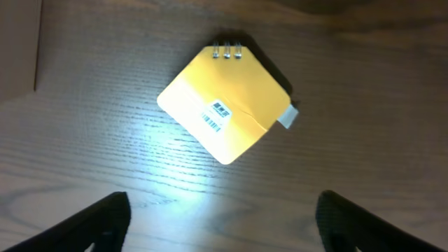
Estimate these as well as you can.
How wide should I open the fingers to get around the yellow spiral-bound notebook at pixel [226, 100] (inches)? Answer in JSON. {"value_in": 3.1}
